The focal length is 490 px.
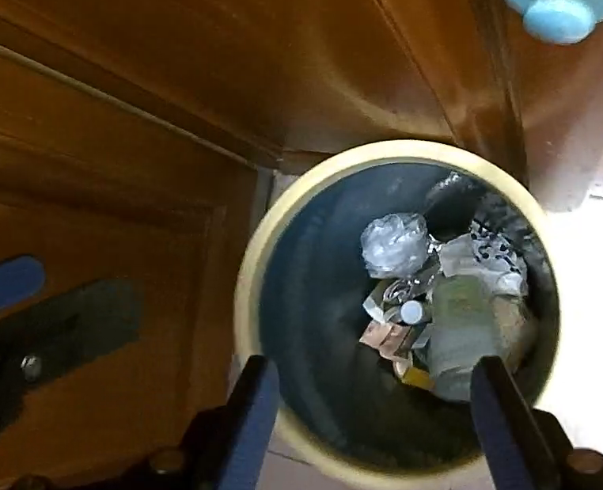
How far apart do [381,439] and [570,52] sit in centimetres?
33.1

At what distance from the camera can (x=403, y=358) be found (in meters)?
0.508

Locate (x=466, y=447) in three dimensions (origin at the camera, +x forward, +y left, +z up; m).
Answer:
(0.314, -0.115, -0.148)

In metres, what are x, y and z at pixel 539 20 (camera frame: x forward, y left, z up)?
(0.109, -0.062, 0.061)

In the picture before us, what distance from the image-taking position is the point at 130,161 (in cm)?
41.2

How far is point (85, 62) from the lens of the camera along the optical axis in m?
0.296

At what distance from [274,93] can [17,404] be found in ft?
0.833

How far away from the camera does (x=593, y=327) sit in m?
0.441

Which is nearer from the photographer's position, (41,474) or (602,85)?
(602,85)

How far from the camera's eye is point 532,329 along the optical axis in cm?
41.3

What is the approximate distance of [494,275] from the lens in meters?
0.451

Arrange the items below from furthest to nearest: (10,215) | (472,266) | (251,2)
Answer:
1. (472,266)
2. (10,215)
3. (251,2)

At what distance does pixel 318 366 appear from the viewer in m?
0.434

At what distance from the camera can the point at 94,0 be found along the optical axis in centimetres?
19.7

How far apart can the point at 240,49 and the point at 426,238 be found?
0.962ft

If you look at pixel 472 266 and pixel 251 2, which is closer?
pixel 251 2

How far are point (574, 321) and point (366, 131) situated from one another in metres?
0.198

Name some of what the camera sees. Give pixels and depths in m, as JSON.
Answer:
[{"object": "black-and-white patterned wrapper", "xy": [487, 256], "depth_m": 0.455}, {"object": "white bottle", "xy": [460, 337], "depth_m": 0.408}]
